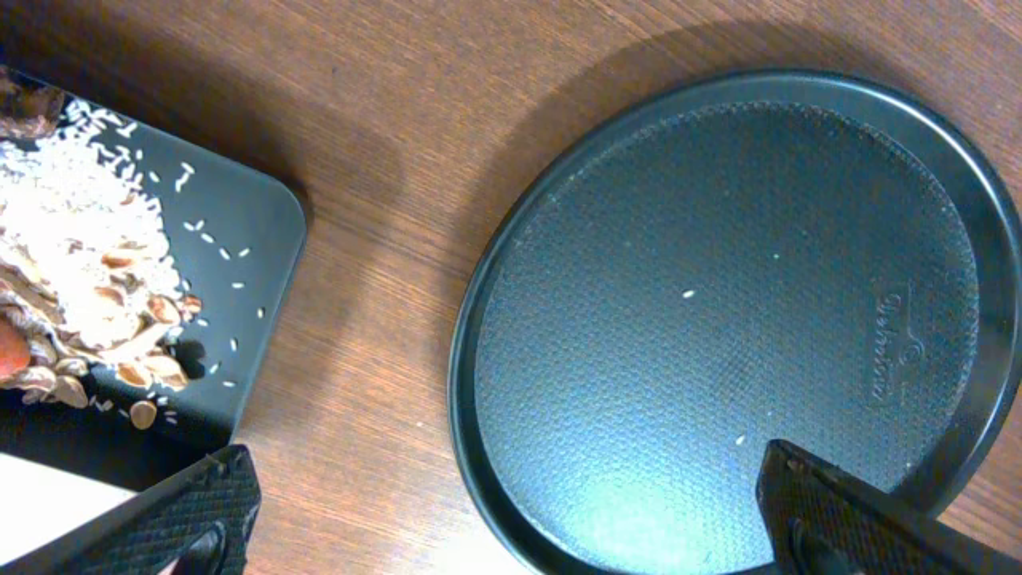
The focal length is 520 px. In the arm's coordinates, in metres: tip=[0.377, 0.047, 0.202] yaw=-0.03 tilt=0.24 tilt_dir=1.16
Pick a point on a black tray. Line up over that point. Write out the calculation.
Black tray: pixel (743, 288)
Where the gripper would land: (479, 265)
Error right in the image ≈ 0.164 m
Error up in the image ≈ -0.018 m
Image right, in the arm's axes = (cos(yaw), sin(yaw)) = (cos(-0.03), sin(-0.03)) = (1.000, -0.030)
Image up, in the arm's axes = (-sin(yaw), cos(yaw)) = (0.030, 1.000)
Move = error right · image right + error up · image up = 0.164 · (1.000, -0.030) + (-0.018) · (0.030, 1.000) = (0.163, -0.023) m
Goal = tip + move = (0.377, 0.047) + (0.163, -0.023) = (0.540, 0.024) m
Distance to move = √(0.163² + (-0.023)²) = 0.165 m
Lined up to begin with (within 0.02 m)? 0.165 ≥ 0.02, so no
